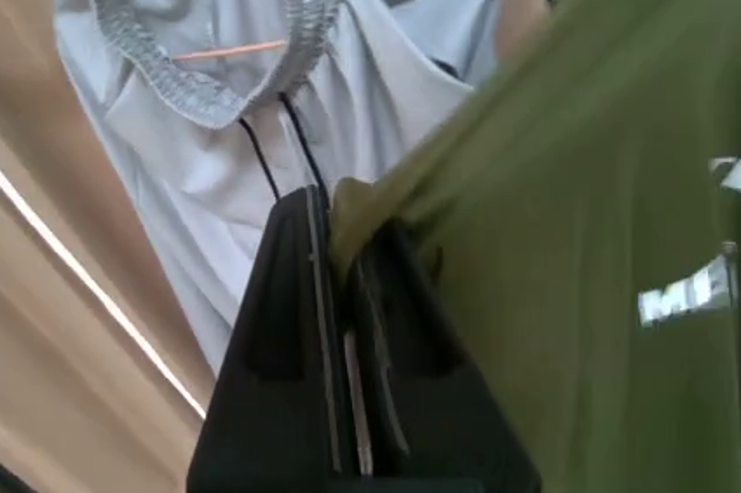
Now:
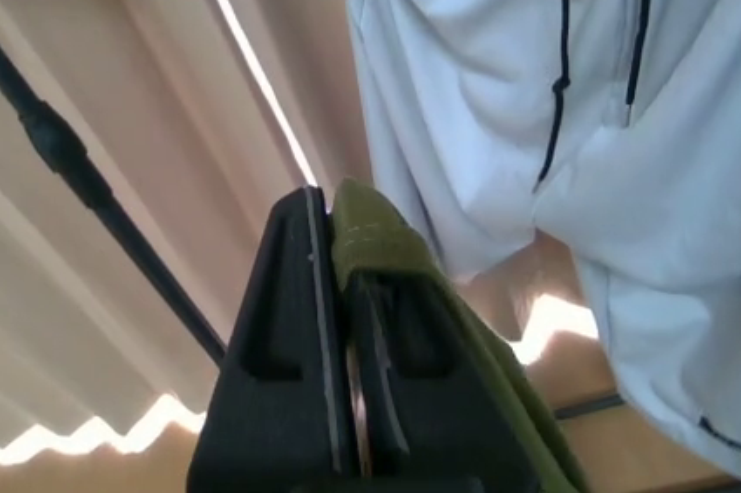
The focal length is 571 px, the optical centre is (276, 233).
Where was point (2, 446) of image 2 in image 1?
out of view
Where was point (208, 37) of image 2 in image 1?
[6, 227]
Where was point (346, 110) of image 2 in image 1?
[152, 263]
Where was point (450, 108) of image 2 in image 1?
[231, 254]
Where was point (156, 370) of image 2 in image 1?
out of view
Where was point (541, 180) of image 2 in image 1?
hidden
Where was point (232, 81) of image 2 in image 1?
[38, 260]
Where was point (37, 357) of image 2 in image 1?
out of view
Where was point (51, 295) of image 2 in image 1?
out of view
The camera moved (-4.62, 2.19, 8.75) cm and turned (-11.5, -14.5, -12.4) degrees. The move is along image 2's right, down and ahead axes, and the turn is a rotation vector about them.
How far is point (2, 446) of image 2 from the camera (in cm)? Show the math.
Match in image 1: out of view, so can't triangulate
Estimated depth ≈ 128.5 cm
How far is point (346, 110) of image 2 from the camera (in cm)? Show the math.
Match in image 1: (152, 263)
Lens distortion: small
With the camera's turn undone = (152, 263) rotated by (11.5, 14.5, 12.4) degrees = (306, 137)
Shift in x = 306 - 346 = -40 px
Pixels from centre = 306 - 276 = 30 px
Depth = (focal length · move right - pixels from centre · move ahead) / shift = (571 · (-4.62) - 30 · 8.75) / (-40) = (-2638.02 - 262.5) / (-40) = -2900.52 / (-40) = 72.5 cm
